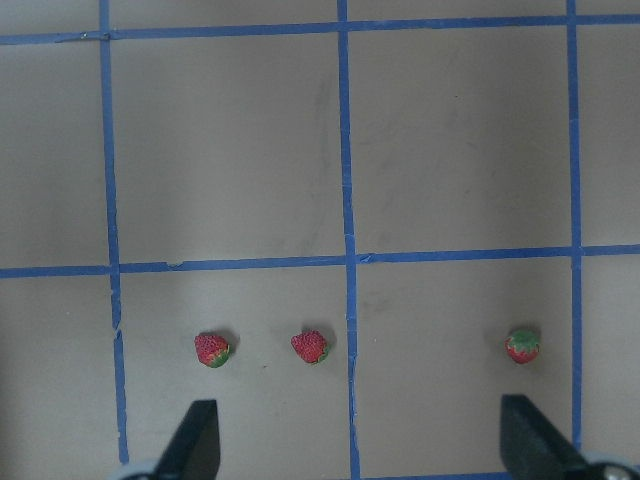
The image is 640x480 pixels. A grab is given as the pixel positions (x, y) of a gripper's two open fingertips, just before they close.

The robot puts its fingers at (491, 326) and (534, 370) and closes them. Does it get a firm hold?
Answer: Yes

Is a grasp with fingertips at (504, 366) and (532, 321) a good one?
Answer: Yes

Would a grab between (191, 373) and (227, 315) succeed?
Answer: Yes

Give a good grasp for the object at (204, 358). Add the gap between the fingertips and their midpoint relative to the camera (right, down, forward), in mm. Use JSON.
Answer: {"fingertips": [[187, 329], [235, 366]], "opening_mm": 61, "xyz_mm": [-112, 109, 474]}

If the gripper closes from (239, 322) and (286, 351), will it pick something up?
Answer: No

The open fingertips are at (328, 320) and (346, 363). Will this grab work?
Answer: No

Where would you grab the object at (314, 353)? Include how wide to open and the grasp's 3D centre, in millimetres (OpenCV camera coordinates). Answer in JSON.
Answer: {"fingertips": [[281, 343], [338, 345]], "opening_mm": 58, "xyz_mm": [-12, 105, 475]}

